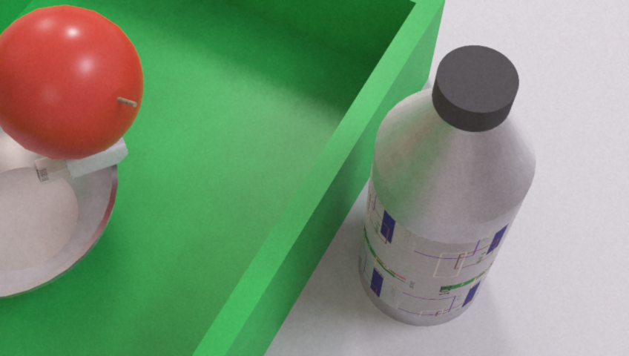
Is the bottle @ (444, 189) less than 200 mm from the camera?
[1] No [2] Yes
[1] No
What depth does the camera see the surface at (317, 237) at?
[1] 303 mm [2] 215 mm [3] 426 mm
[3] 426 mm
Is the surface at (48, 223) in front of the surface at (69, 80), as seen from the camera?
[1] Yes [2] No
[2] No
